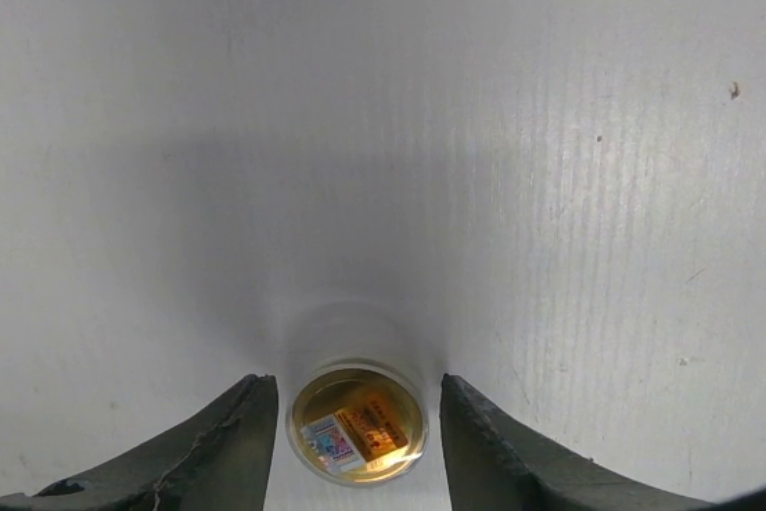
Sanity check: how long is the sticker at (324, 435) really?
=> It's 1.6 centimetres long.
